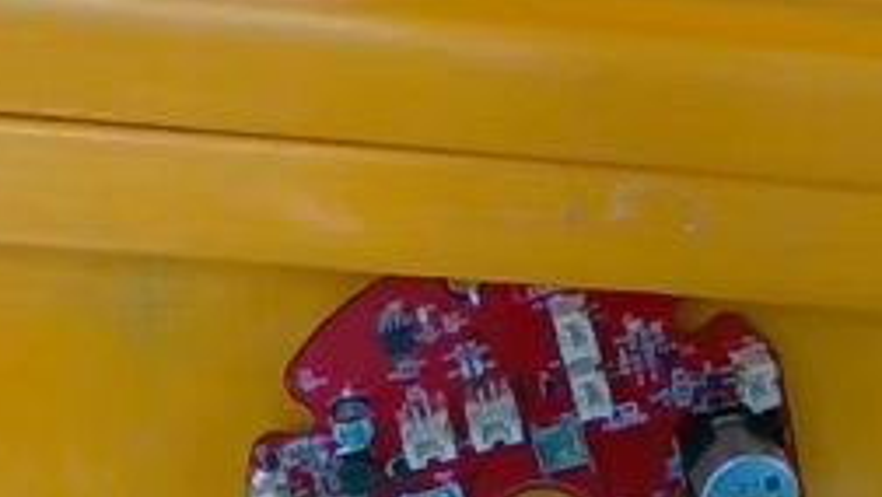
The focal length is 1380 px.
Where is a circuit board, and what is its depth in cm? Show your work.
Pixel: (414, 432)
Edges: (250, 491), (799, 491)
Size in pixels = 799 − 250 = 549 px
Actual size ≈ 8.9 cm
Depth = focal length × actual size ÷ size in pixels = 1380 × 8.9 ÷ 549 = 22.4 cm
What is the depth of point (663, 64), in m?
0.158
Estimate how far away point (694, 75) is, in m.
0.158
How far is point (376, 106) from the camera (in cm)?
15.9
